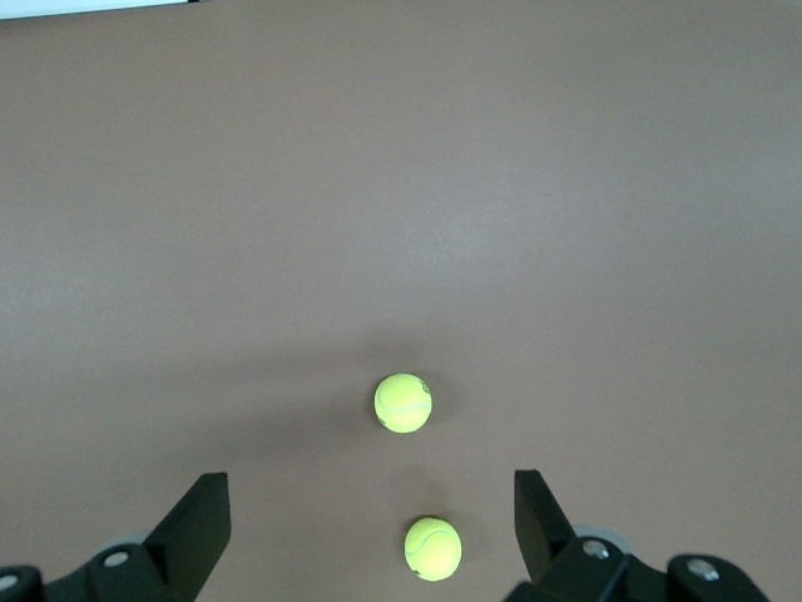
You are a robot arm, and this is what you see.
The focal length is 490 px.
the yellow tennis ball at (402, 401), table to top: 62 mm
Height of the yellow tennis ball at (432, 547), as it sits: 63 mm
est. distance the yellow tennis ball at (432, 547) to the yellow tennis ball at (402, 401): 171 mm
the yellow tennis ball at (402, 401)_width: 64 mm
